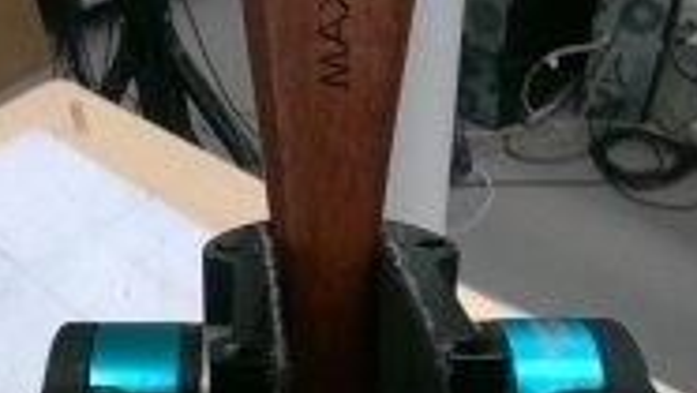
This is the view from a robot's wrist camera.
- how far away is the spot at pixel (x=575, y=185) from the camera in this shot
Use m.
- The spot at pixel (x=575, y=185) sits about 1.756 m away.
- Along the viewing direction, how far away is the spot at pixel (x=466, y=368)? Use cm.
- Roughly 7.5 cm.
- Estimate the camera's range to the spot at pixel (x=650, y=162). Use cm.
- 179.0 cm from the camera.
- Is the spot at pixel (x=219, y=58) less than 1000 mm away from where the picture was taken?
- No.
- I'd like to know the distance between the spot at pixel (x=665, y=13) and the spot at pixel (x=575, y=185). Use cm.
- Best guess: 36.3 cm.
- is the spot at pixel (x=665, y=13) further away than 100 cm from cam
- Yes.
